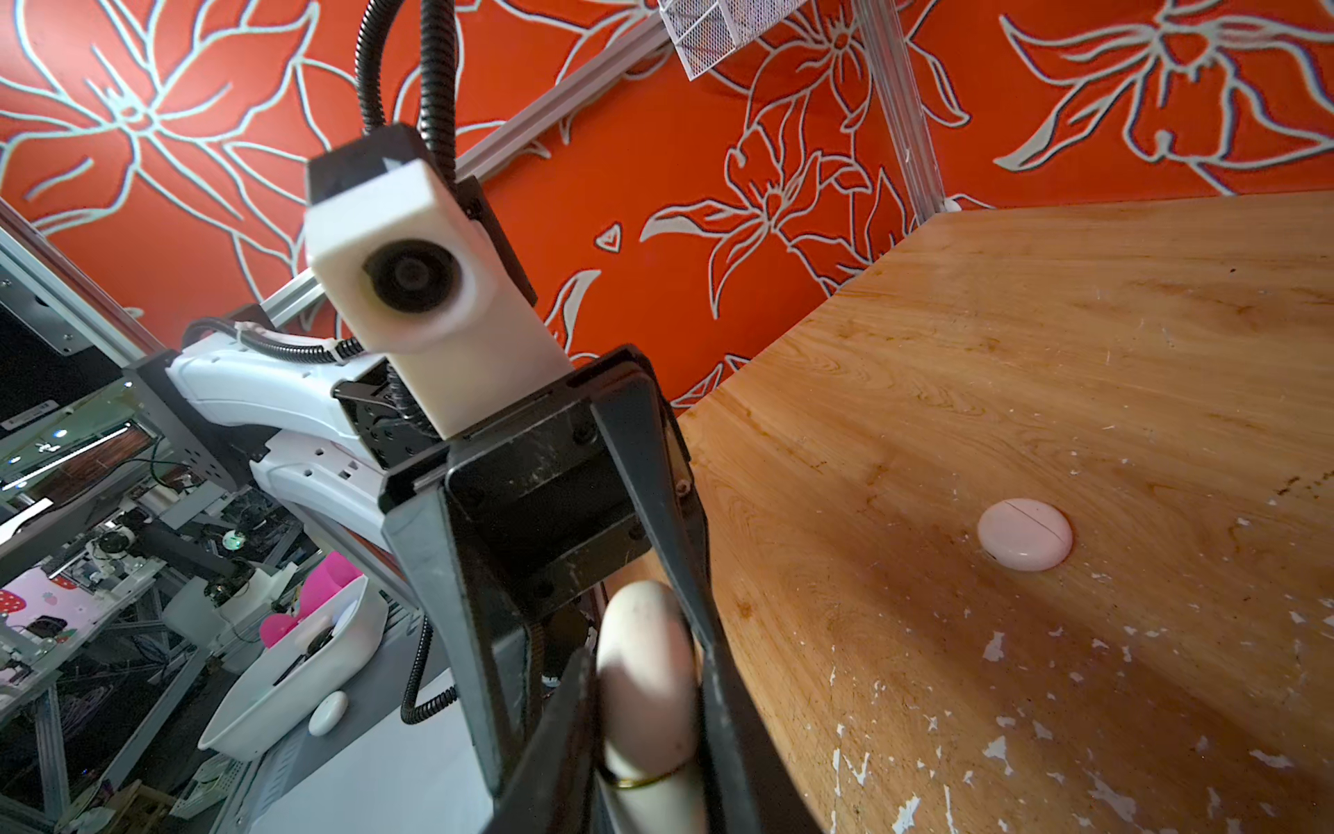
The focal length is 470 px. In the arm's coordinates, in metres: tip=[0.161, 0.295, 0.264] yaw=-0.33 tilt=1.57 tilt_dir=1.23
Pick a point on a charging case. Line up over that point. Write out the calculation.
Charging case: at (647, 651)
Spot straight below the gripper: (655, 673)
Offset right in the picture ≈ 0.008 m
Offset up in the picture ≈ -0.008 m (as if seen from straight overhead; perspective puts the point's pixel above the landing spot)
Picture right, in the arm's axes = (cos(yaw), sin(yaw)) = (cos(-0.33), sin(-0.33)) = (0.946, -0.324)
Picture up, in the arm's axes = (-sin(yaw), cos(yaw)) = (0.324, 0.946)
Move = offset right × picture right + offset up × picture up = 0.008 × (0.946, -0.324) + (-0.008) × (0.324, 0.946) = (0.005, -0.010) m
Target = tip + move = (0.161, 0.295) + (0.005, -0.010) = (0.166, 0.285) m
Distance to move = √(0.005² + (-0.010)²) = 0.011 m
Lined up before the move (within 0.02 m)? 0.011 < 0.02, so yes
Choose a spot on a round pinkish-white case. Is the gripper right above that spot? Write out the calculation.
Round pinkish-white case: at (1026, 533)
Spot straight below the gripper: (655, 673)
Offset right in the picture ≈ 0.147 m
Offset up in the picture ≈ 0.179 m
Picture right, in the arm's axes = (cos(yaw), sin(yaw)) = (cos(-0.33), sin(-0.33)) = (0.946, -0.324)
Picture up, in the arm's axes = (-sin(yaw), cos(yaw)) = (0.324, 0.946)
Move = offset right × picture right + offset up × picture up = 0.147 × (0.946, -0.324) + 0.179 × (0.324, 0.946) = (0.197, 0.122) m
Target = tip + move = (0.161, 0.295) + (0.197, 0.122) = (0.358, 0.417) m
Distance to move = √(0.197² + 0.122²) = 0.232 m
Lined up (within 0.02 m)? 0.232 ≥ 0.02, so no
